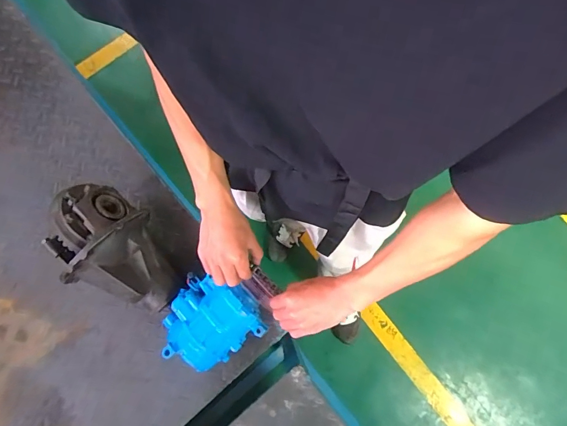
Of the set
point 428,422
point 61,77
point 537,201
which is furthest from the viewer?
point 428,422

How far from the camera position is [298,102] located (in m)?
0.353

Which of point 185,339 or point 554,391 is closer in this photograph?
point 185,339

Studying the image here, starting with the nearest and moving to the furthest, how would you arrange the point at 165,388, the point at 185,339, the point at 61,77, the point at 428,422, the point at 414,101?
the point at 414,101
the point at 185,339
the point at 165,388
the point at 61,77
the point at 428,422

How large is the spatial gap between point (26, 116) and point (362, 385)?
140.7cm

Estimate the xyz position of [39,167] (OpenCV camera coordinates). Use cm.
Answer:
(-57.6, -10.7, 87.1)

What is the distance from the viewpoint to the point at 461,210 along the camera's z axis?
386mm

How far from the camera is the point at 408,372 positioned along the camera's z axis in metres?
1.489

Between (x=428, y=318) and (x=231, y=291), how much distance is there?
45.50 inches

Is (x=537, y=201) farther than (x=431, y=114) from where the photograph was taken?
Yes

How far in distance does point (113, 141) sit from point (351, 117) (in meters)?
0.718

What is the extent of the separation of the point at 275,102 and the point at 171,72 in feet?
0.337

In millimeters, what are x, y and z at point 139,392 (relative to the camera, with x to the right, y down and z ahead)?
(-307, 382, 782)

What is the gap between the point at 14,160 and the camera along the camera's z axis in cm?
87.7

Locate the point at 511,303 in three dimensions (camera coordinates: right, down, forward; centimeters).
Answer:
(98.5, 39.0, 157.7)

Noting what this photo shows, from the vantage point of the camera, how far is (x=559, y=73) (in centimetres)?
20.7

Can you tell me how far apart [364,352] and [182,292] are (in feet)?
3.285

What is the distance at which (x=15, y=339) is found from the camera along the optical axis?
80.0cm

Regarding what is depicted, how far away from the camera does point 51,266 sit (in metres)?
0.815

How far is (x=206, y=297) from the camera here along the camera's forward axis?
70.6cm

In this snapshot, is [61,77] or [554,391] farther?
[554,391]

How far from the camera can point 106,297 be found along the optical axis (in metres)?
0.822

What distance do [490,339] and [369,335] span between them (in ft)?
1.722
